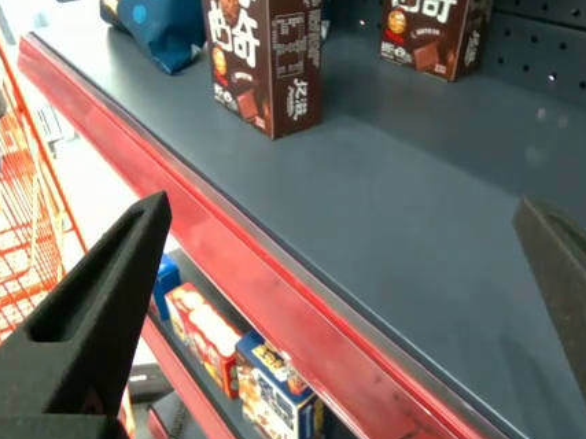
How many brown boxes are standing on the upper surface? Two brown boxes.
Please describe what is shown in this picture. The picture shows a gripper's two dark fingers in front of a grey store shelf with a red front edge, holding brown boxes and a blue package, with more boxes on a lower shelf and an orange wire basket or cart at the left.
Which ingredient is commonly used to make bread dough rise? Yeast.
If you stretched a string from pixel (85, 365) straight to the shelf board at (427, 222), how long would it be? 222 millimetres
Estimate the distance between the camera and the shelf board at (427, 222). 267 millimetres
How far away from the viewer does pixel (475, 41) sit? 418 millimetres
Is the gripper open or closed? It is open.
